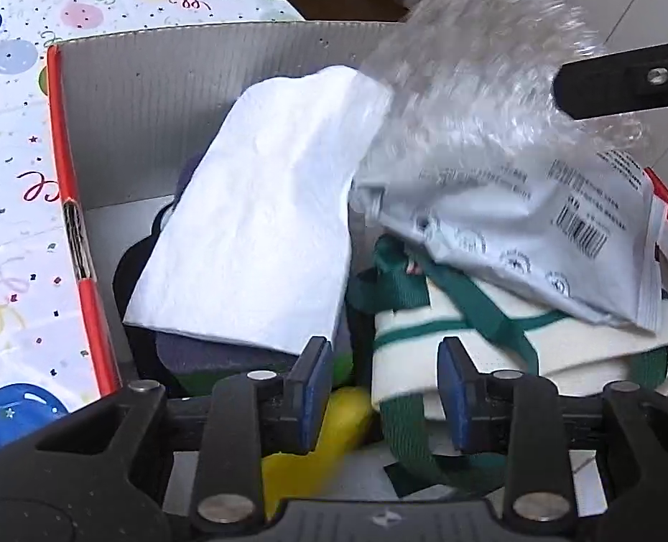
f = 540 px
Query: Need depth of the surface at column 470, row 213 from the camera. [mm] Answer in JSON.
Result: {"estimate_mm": 200}
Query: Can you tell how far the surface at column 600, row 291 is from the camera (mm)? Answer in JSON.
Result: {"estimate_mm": 189}
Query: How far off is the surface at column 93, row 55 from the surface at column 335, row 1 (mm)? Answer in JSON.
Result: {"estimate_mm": 2009}
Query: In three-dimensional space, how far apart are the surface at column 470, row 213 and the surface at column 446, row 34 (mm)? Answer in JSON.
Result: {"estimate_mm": 69}
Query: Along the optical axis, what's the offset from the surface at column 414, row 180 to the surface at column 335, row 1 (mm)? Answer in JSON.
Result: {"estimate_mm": 1752}
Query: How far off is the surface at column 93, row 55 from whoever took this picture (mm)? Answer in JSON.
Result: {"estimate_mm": 194}
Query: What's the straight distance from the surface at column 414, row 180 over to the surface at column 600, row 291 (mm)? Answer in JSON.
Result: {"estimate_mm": 84}
